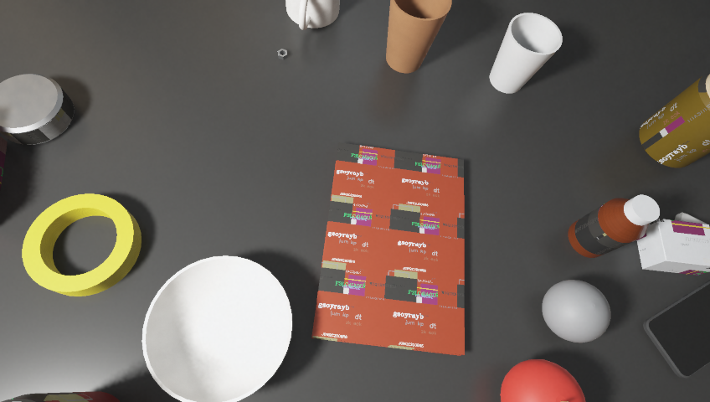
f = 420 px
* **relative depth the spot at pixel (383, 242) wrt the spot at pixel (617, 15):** -0.212 metres
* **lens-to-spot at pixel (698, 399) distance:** 0.471 metres
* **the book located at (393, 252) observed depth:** 0.491 metres
